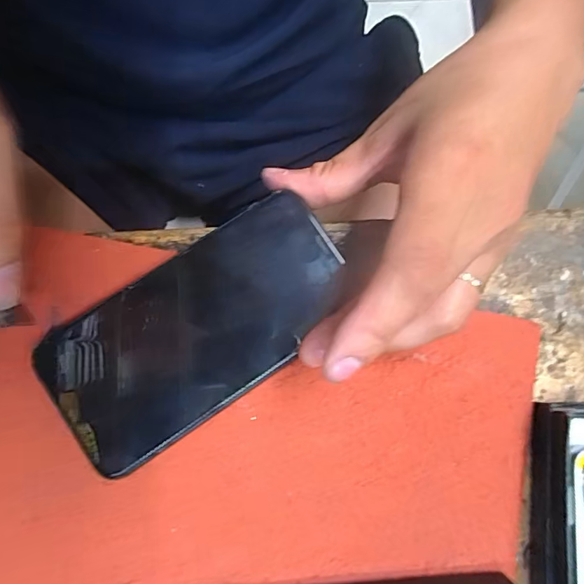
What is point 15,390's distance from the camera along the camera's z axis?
0.196 meters

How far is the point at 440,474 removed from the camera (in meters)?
0.201

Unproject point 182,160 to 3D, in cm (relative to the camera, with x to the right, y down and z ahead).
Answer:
(-9.4, -11.2, 37.6)

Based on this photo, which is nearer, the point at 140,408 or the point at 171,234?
the point at 140,408

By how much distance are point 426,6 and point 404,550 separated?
120.5 centimetres

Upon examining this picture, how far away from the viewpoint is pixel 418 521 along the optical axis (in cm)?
19.9

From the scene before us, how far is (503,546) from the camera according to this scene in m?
0.195

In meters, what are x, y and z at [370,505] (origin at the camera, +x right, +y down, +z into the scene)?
(0.035, 0.096, 0.198)

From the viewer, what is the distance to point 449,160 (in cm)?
15.6

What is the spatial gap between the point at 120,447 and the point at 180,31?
0.834 feet

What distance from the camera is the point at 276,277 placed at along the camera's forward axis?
0.202 metres

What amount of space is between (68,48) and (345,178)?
212mm

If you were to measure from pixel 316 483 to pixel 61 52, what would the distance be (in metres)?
0.300

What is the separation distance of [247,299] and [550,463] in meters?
0.151

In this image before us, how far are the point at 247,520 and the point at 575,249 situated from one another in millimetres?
209

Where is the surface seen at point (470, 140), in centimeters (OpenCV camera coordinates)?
(6.4, -5.5, 15.9)

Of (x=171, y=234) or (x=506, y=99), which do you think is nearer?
(x=506, y=99)

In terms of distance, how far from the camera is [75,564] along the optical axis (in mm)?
188

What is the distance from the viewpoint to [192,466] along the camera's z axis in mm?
197

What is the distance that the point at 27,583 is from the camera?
0.606 feet

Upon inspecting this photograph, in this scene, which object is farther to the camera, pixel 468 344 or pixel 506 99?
pixel 468 344
